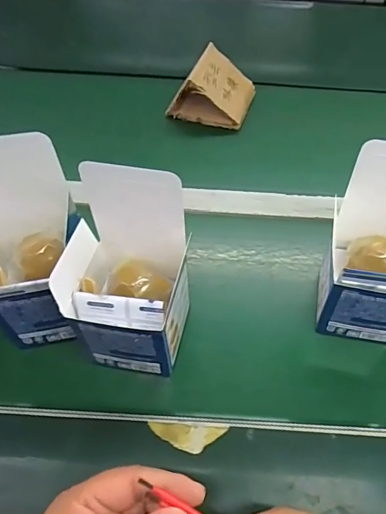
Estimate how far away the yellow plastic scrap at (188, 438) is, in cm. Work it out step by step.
Opposite edges: (147, 425), (228, 430)
Actual span ≈ 7.1 cm
Apparent span = sqrt((228 - 147)^2 + (430 - 425)^2) = 81 px
Focal length ≈ 420 px
Distance = focal length * actual span / apparent span = 420 * 7.1 / 81 = 36.8 cm
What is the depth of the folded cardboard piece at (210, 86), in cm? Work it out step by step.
Opposite edges: (212, 42), (167, 116)
Actual span ≈ 12.9 cm
Apparent span = sqrt((212 - 167)^2 + (116 - 42)^2) = 87 px
Distance = focal length * actual span / apparent span = 420 * 12.9 / 87 = 62.3 cm
